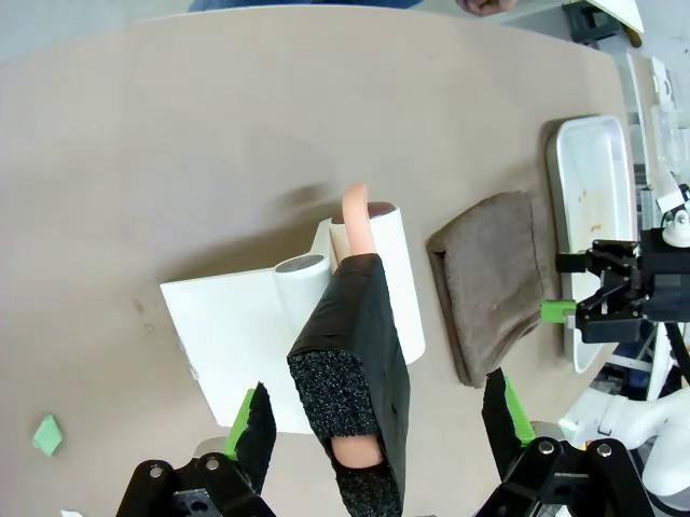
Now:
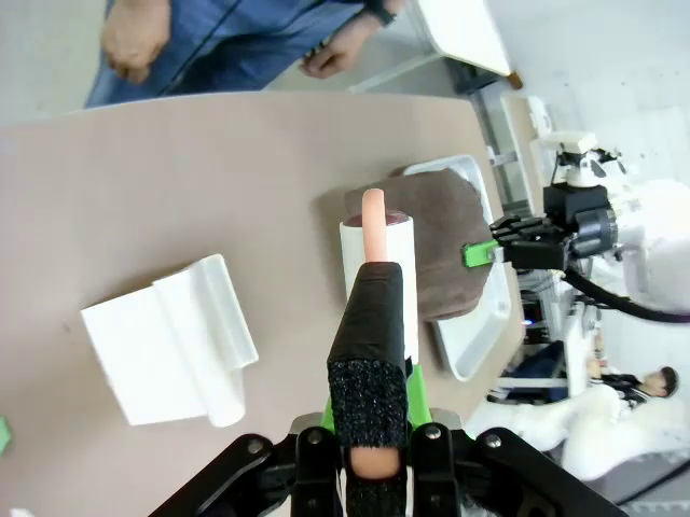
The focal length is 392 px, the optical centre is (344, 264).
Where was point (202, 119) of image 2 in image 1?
[336, 33]
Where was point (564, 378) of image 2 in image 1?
[647, 363]
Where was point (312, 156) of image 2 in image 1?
[465, 95]
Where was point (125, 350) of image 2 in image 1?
[219, 343]
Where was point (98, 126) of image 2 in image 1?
[193, 34]
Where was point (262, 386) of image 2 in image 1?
hidden
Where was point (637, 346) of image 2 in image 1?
out of view
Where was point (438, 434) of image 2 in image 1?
on the gripper
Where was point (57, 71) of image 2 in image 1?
out of view
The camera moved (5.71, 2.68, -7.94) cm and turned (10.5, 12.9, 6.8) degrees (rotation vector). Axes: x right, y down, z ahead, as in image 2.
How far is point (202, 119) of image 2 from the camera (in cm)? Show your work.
In image 1: (336, 33)
Lens distortion: too large to triangulate
Depth: about 35.5 cm
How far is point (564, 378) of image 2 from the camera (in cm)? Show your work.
In image 1: (647, 363)
Lens distortion: too large to triangulate
Depth: about 184.1 cm
